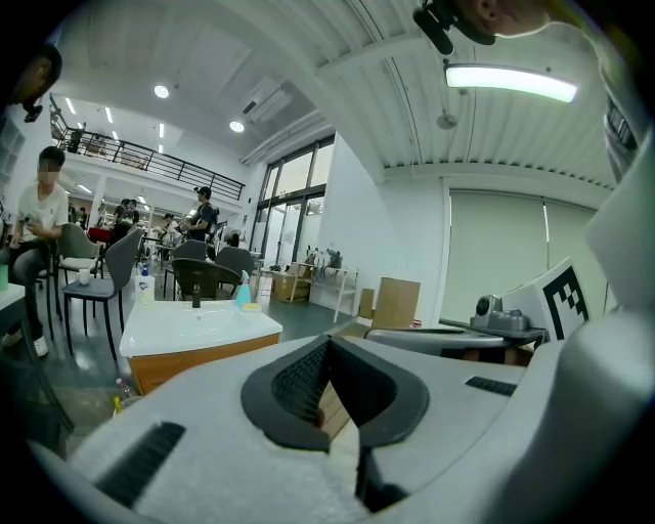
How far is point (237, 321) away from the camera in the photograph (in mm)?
619

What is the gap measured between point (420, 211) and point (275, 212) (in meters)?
4.249

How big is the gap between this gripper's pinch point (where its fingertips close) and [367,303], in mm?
2558

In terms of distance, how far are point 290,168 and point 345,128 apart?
3963 mm

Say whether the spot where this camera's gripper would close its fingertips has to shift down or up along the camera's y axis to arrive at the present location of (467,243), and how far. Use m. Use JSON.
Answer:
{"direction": "up", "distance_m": 0.289}

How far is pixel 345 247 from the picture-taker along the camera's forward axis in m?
2.892

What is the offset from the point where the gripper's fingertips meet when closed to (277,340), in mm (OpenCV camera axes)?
(-240, 329, 547)

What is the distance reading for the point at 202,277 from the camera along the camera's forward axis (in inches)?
33.49

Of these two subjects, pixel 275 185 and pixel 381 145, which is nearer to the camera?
pixel 381 145

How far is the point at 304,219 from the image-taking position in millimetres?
4042

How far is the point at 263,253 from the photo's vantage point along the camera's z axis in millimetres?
4903

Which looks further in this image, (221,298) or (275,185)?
(275,185)

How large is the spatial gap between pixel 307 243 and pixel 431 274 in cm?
281.8

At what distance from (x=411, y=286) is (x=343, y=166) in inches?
110.11

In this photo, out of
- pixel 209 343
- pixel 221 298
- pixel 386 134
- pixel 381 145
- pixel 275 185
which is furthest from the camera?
pixel 275 185

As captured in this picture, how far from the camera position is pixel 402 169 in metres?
2.298

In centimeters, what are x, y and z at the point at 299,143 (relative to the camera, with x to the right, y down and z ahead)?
(-92.1, -378.2, 435.8)

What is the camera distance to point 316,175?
3984 mm

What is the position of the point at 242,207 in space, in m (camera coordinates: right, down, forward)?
(-3.438, -2.079, 5.612)

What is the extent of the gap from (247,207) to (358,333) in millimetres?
5723

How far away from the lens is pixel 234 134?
4.374m

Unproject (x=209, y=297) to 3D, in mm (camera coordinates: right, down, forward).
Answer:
(-818, 268, 905)

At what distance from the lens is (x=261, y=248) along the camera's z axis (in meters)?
4.976

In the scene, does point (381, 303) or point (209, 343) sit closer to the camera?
point (209, 343)

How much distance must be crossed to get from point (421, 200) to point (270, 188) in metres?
4.983

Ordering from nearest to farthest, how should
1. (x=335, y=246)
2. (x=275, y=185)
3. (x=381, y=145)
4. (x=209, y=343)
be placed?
(x=209, y=343) → (x=381, y=145) → (x=335, y=246) → (x=275, y=185)

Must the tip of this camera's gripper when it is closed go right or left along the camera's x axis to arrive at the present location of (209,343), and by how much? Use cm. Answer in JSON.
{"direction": "left", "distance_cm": 40.6}
